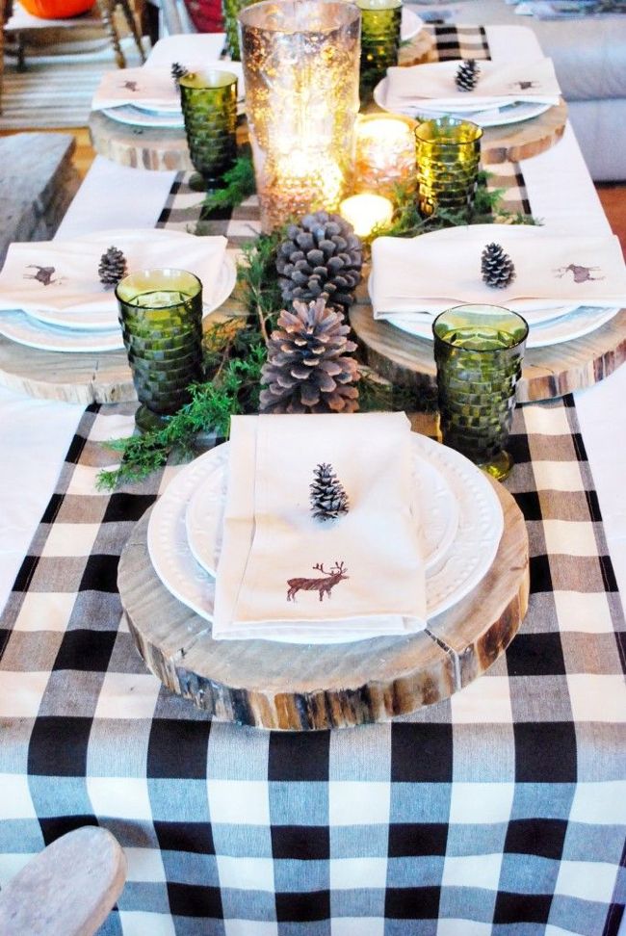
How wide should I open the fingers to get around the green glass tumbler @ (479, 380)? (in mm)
69 millimetres
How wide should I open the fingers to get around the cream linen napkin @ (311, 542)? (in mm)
151 millimetres
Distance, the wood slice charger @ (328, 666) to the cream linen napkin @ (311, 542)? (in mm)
114 millimetres
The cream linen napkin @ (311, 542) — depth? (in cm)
120.8 centimetres
